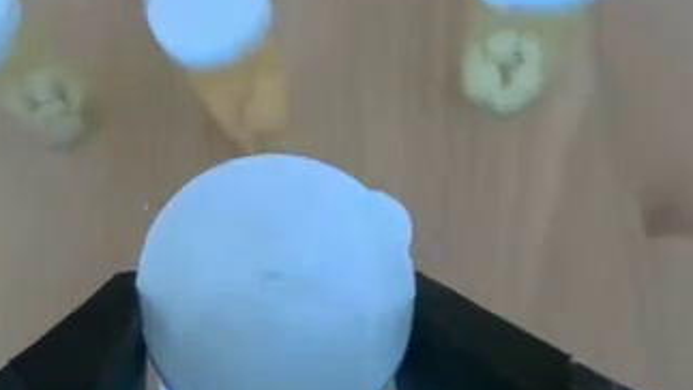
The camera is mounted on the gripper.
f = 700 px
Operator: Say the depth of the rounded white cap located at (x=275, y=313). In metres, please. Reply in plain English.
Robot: It's roughly 0.091 metres from the lens.
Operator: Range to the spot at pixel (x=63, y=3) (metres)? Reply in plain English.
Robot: It's about 0.216 metres away.
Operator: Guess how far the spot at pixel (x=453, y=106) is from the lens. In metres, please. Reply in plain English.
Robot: Depth: 0.195 metres.
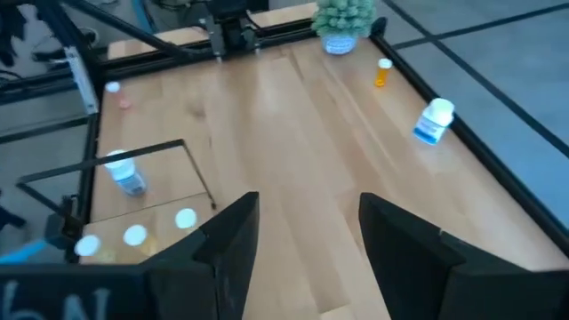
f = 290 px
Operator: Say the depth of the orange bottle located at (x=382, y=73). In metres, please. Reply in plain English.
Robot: It's roughly 0.647 metres from the lens.
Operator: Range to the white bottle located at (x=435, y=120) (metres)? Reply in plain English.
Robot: It's about 0.531 metres away.
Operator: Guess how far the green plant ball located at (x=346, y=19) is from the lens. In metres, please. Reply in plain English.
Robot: Depth: 0.662 metres.
